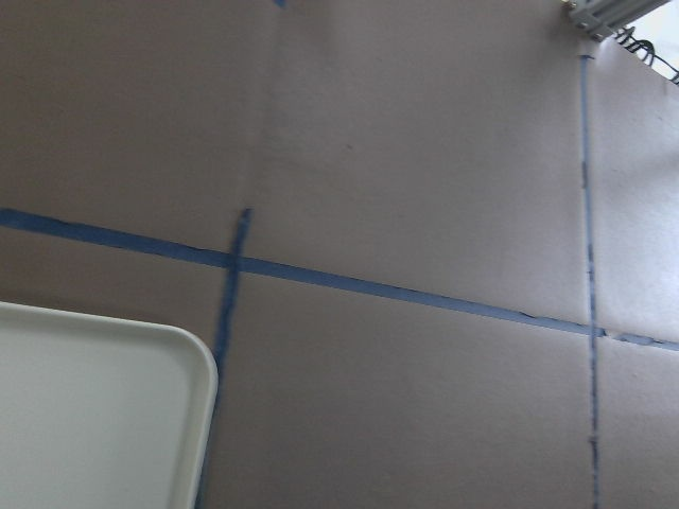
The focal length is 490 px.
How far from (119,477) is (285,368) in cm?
11.5

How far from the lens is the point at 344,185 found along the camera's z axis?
0.383 meters

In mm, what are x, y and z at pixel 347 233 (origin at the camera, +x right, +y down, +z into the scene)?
(6, -18, 377)

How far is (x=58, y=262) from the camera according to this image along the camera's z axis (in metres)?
0.271

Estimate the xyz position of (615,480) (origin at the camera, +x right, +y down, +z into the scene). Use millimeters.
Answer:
(282, 229, 502)

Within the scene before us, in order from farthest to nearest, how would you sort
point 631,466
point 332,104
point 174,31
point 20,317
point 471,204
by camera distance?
point 631,466, point 471,204, point 332,104, point 174,31, point 20,317

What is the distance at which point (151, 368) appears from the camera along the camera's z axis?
11.20 inches

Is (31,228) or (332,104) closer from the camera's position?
(31,228)

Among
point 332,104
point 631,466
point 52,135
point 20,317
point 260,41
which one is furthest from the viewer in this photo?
point 631,466

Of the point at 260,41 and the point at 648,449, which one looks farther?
the point at 648,449

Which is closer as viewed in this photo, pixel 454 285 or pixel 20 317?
pixel 20 317

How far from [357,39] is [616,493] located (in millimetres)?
509

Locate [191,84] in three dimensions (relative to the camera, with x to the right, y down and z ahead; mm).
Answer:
(-99, -116, 330)

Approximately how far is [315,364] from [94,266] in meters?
0.154

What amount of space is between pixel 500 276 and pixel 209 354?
284 millimetres

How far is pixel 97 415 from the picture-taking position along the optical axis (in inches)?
10.50

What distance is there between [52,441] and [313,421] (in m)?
0.155

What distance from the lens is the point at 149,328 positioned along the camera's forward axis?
28.1 centimetres

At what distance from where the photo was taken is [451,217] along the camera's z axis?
0.439 m

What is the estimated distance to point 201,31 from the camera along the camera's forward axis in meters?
0.341

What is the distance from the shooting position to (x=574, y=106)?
0.578m

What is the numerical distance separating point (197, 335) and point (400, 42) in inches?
12.27

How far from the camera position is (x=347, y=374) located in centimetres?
35.6
